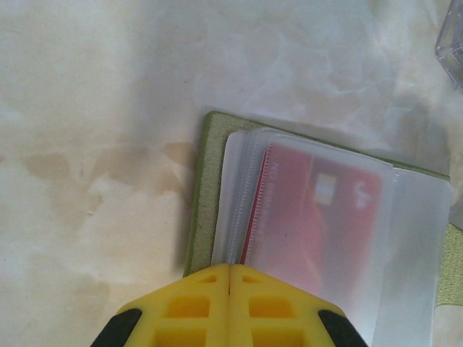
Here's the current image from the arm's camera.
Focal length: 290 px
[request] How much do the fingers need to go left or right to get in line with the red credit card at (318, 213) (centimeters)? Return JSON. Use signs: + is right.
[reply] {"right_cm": 3.4}
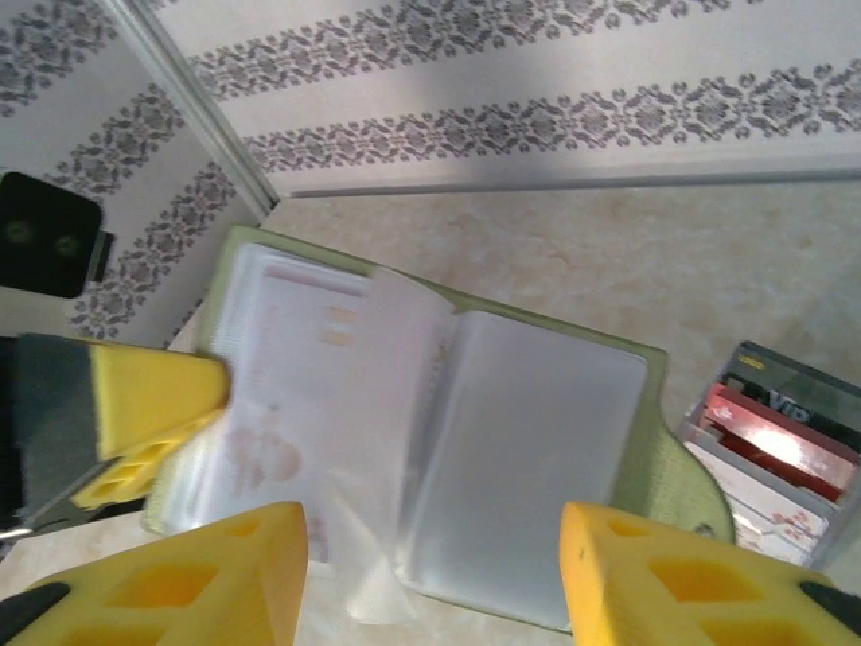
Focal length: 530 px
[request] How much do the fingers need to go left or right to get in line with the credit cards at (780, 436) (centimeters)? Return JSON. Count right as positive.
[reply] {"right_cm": 22.3}
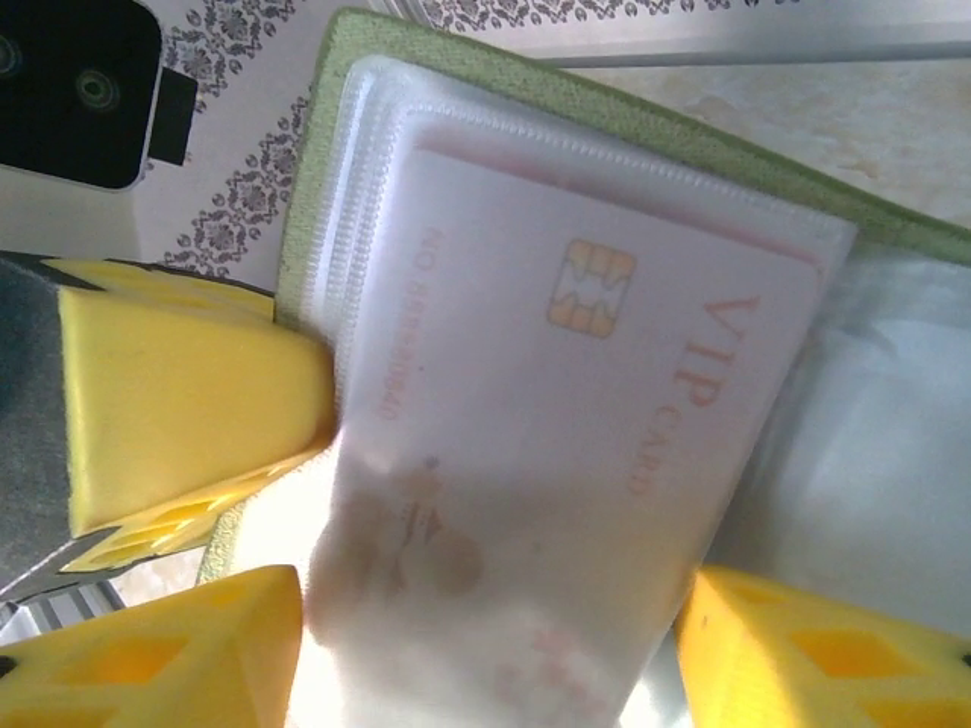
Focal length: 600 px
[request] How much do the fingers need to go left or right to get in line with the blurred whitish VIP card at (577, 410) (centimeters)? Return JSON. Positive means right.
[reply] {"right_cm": 1.2}
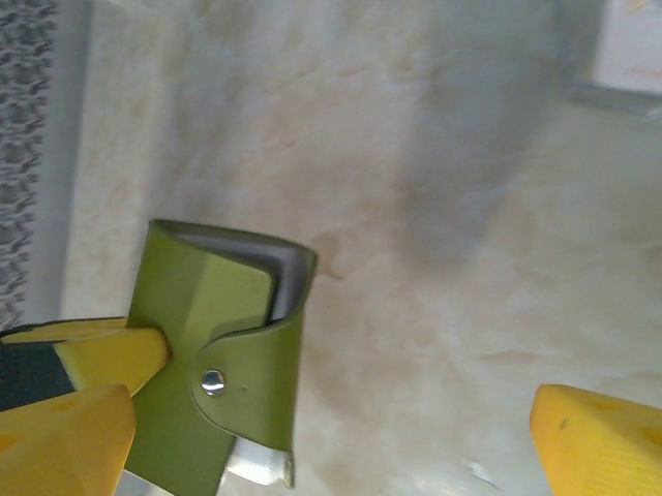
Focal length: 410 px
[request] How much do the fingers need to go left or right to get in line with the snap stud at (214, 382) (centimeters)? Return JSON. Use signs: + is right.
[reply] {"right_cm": -4.6}
